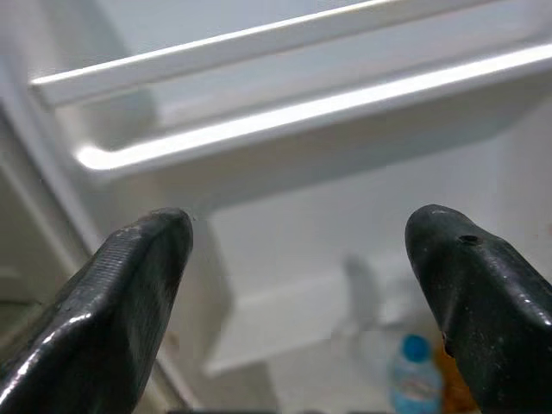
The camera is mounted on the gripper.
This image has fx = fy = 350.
What's the depth of the spot at (85, 301) in this frame?
=> Roughly 2 inches.
How far off is the spot at (65, 86) from whoever took this picture?
=> Roughly 7 inches.
What's the as-the-crow-flies distance from the spot at (517, 371) to the spot at (128, 300)?
=> Roughly 3 inches.
